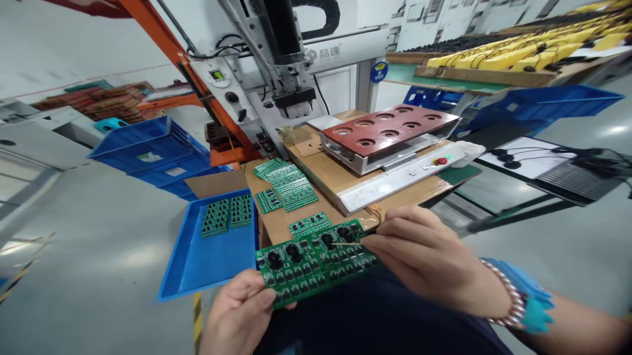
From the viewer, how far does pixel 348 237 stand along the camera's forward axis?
0.185 m

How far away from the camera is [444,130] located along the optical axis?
48.9 centimetres

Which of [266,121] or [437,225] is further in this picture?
[266,121]

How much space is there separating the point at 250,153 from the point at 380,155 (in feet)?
2.410

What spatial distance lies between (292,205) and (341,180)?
0.228 metres

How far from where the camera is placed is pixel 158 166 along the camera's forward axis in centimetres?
89.8

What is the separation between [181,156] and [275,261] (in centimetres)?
113.6

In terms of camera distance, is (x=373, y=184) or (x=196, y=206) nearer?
(x=373, y=184)

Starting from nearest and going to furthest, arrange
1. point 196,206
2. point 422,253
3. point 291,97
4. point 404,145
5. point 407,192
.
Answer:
point 422,253, point 291,97, point 404,145, point 407,192, point 196,206

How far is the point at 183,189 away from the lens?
3.670ft

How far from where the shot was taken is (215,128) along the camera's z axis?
3.477ft

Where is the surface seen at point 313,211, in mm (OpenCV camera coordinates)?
(-18, 150, 532)

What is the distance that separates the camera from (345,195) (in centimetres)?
41.5

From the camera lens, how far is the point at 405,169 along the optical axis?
1.510ft

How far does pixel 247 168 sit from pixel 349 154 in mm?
538

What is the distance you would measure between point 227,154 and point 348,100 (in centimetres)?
83.6

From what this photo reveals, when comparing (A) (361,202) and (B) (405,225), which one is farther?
(A) (361,202)

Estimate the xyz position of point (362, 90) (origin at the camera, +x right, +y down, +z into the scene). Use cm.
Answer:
(19.6, -52.2, 68.9)

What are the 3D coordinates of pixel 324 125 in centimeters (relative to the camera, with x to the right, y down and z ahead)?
(2.6, -30.6, 67.4)

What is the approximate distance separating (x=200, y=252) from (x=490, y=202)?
185.3cm

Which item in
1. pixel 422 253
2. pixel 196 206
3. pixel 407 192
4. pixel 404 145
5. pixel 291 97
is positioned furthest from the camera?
pixel 196 206

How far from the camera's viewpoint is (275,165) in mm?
695

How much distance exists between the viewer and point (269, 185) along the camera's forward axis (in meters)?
0.681
